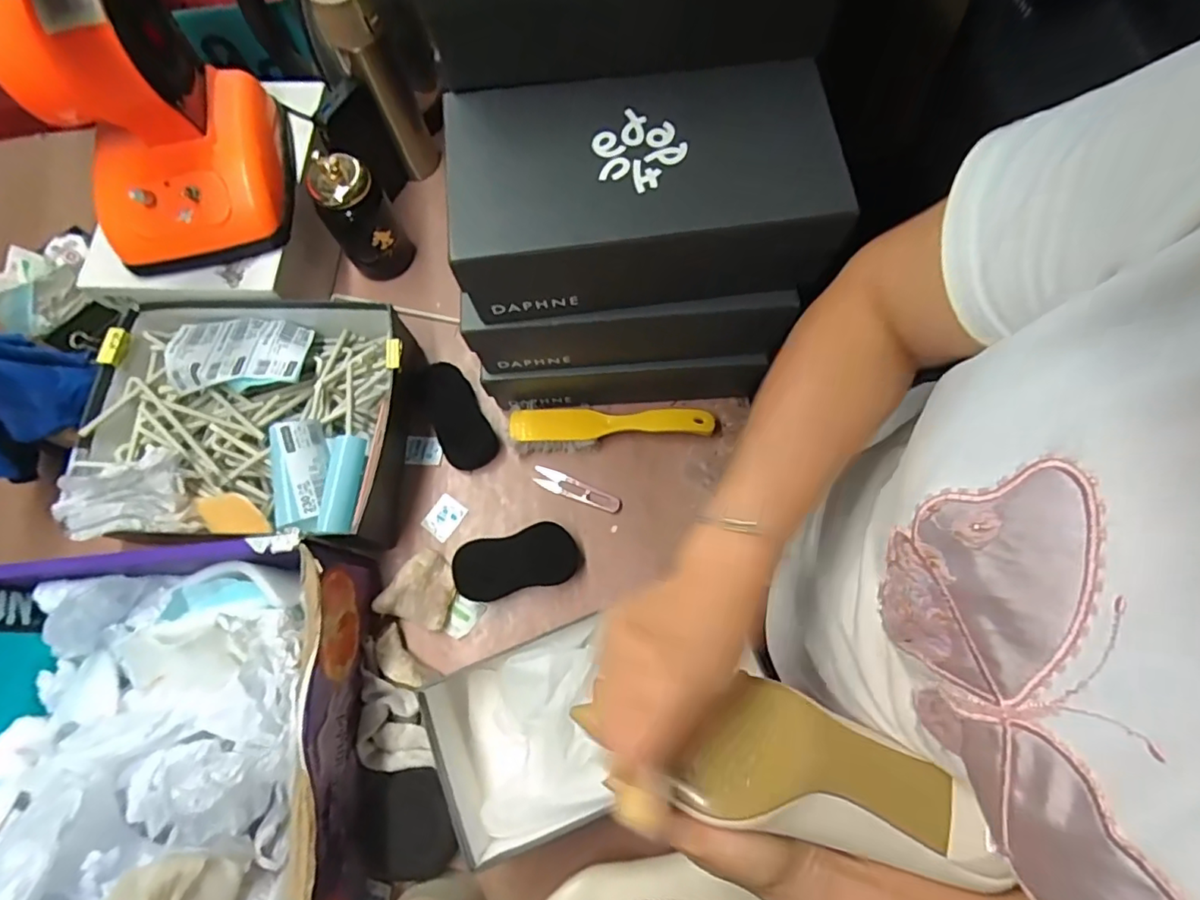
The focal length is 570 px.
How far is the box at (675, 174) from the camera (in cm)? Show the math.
Opposite edges: (447, 213), (849, 174)
Actual size across the line of sight ~ 33.1 cm
Apparent size = sqrt((849 - 447)**2 + (213 - 174)**2) = 404 px
Depth = focal length * actual size / apparent size = 570 * 33.1 / 404 = 46.7 cm
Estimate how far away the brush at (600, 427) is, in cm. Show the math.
Opposite edges: (507, 427), (717, 422)
Actual size across the line of sight ~ 23.7 cm
Apparent size = sqrt((717 - 507)**2 + (427 - 422)**2) = 210 px
Depth = focal length * actual size / apparent size = 570 * 23.7 / 210 = 64.3 cm
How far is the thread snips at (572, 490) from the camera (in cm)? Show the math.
Opposite edges: (533, 474), (621, 506)
Actual size across the line of sight ~ 10.7 cm
Apparent size = sqrt((621 - 533)**2 + (506 - 474)**2) = 94 px
Depth = focal length * actual size / apparent size = 570 * 10.7 / 94 = 64.9 cm
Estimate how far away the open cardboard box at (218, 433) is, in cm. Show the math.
Opposite edges: (77, 430), (410, 430)
Actual size across the line of sight ~ 36.0 cm
Apparent size = 410 - 77 = 333 px
Depth = focal length * actual size / apparent size = 570 * 36.0 / 333 = 61.6 cm
